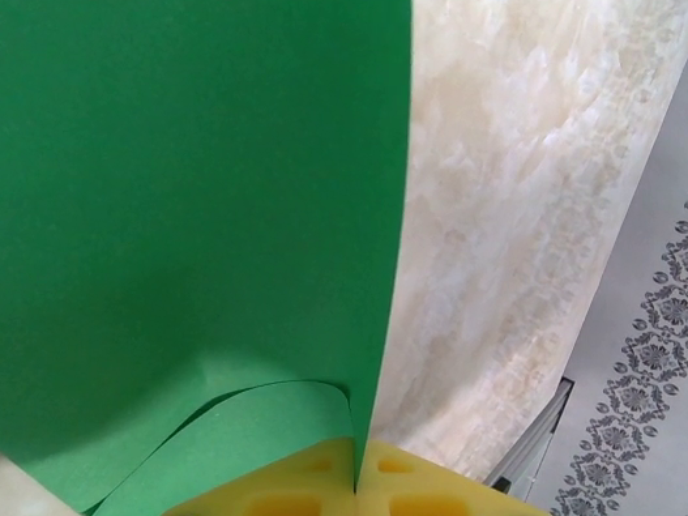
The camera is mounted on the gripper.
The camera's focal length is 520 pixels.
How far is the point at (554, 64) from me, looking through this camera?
I'd estimate 8.0 in.
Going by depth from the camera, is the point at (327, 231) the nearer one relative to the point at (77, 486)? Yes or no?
No.
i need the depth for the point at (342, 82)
Roughly 4.3 in.
